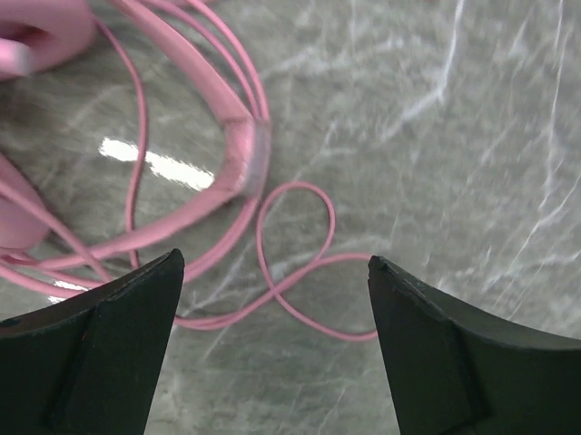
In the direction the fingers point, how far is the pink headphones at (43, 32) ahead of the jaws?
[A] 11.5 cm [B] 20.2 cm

A

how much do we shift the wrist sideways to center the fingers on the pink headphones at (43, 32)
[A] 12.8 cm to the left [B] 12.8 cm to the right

A

